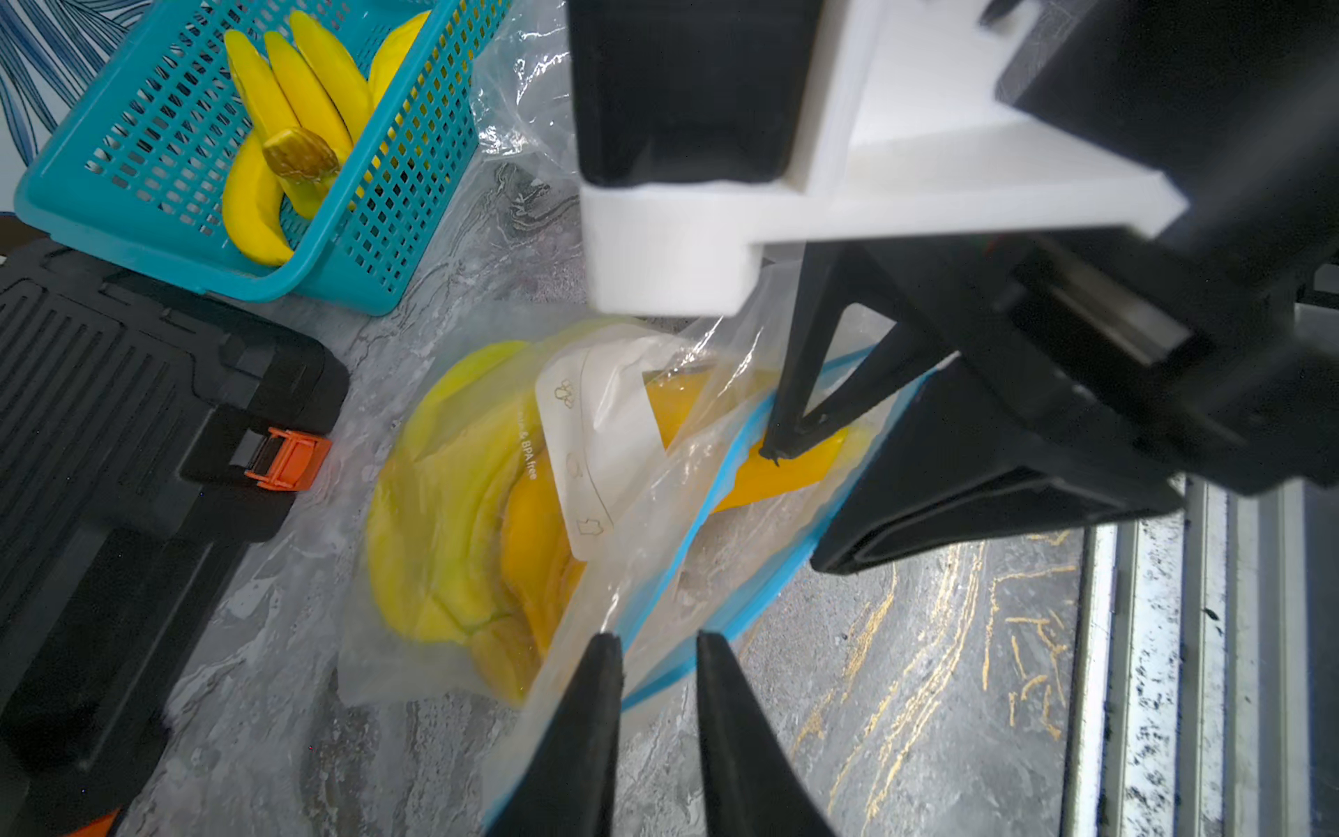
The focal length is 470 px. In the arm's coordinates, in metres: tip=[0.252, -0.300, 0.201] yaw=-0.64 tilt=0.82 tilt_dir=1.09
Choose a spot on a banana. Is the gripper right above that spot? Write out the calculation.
Banana: pixel (450, 508)
Going straight down, the gripper lands at: (715, 601)
Gap right in the picture ~ -0.124 m
Gap up in the picture ~ 0.044 m
Picture right, in the arm's axes = (cos(yaw), sin(yaw)) = (cos(-0.64), sin(-0.64)) = (0.802, -0.597)
Picture up, in the arm's axes = (-sin(yaw), cos(yaw)) = (0.597, 0.802)
Move = gap right * picture right + gap up * picture up = -0.124 * (0.802, -0.597) + 0.044 * (0.597, 0.802) = (-0.073, 0.109) m
New position = tip + move = (0.252, -0.300) + (-0.073, 0.109) = (0.179, -0.191) m
Distance to move = sqrt((-0.073)**2 + 0.109**2) = 0.131 m
Lined up (within 0.02 m)? 0.131 >= 0.02, so no
